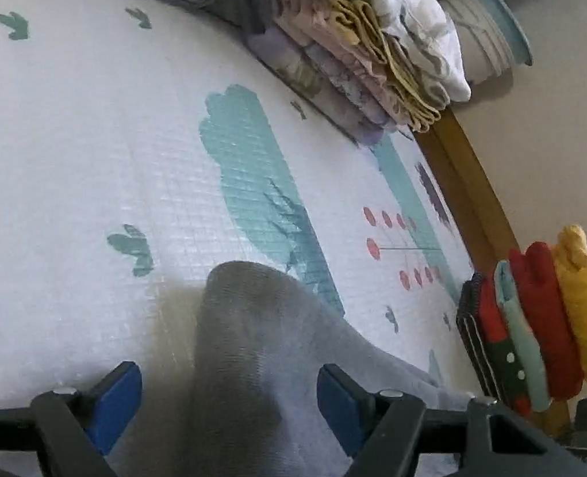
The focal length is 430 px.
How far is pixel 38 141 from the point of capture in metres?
0.158

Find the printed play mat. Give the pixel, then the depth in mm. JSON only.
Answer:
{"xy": [28, 161], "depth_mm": 149}

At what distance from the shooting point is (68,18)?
0.674ft

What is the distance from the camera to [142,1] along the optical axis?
0.278m

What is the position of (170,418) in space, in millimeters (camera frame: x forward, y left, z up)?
(150, 47, -70)

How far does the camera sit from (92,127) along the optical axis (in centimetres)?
18.8

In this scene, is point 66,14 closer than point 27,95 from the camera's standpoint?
No

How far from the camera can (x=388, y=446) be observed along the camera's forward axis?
7.3cm

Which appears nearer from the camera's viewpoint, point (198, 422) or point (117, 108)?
point (198, 422)

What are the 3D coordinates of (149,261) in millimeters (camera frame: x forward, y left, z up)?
(181, 64, -10)

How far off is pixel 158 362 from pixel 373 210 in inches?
13.43

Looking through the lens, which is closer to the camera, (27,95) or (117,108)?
(27,95)

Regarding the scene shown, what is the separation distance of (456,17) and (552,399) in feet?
3.521

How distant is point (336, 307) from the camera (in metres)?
0.300

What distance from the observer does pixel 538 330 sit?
502 mm

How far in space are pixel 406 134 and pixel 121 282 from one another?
2.636 feet

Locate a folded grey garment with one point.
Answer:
[258, 358]

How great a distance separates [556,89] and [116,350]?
1.623 meters

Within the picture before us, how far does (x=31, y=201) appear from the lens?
14.3cm
